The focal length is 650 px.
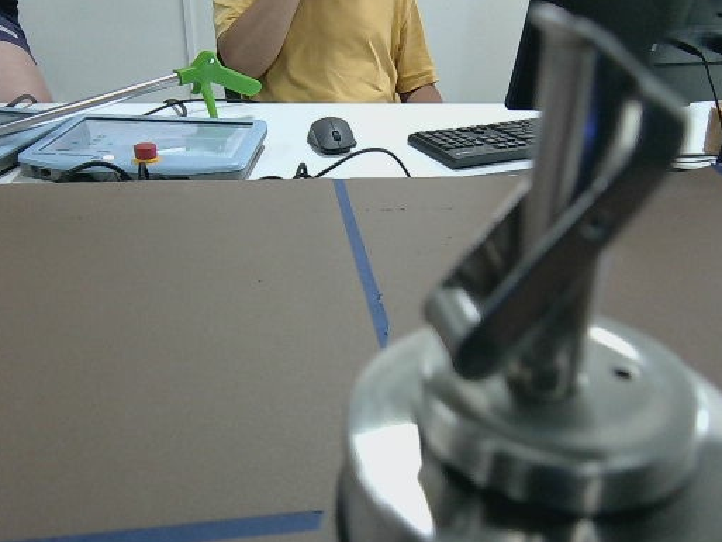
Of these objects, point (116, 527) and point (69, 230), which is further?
point (69, 230)

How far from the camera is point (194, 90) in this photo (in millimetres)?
1075

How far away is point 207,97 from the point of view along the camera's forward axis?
3.560ft

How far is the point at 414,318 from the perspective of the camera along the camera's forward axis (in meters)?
0.410

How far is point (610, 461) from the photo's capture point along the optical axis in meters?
0.108

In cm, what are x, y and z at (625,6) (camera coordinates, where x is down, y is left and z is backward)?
(-28.9, -28.9, -71.1)

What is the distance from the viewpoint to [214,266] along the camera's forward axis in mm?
461

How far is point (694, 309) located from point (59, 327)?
0.405m

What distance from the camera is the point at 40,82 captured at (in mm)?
1326

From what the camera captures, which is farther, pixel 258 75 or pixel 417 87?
pixel 417 87

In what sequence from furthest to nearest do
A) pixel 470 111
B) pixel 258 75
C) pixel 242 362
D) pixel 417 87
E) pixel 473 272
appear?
pixel 417 87 > pixel 258 75 > pixel 470 111 > pixel 242 362 > pixel 473 272

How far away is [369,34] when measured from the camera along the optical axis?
1.502 meters

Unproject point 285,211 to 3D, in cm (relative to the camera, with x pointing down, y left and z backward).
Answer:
(-5.0, 6.4, -55.0)

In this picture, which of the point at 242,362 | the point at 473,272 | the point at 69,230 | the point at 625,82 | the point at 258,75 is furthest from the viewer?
the point at 258,75

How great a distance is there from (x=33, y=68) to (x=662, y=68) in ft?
3.887

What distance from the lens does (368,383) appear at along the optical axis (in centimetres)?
13.7

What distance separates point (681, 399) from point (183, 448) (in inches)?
9.44

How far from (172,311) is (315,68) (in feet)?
3.801

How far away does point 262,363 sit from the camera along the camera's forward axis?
0.363 meters

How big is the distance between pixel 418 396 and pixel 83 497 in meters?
0.211

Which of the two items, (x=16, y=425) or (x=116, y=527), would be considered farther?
(x=16, y=425)

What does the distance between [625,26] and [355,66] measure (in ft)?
2.766

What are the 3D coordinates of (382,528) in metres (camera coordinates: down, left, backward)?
(0.045, -0.004, -0.113)
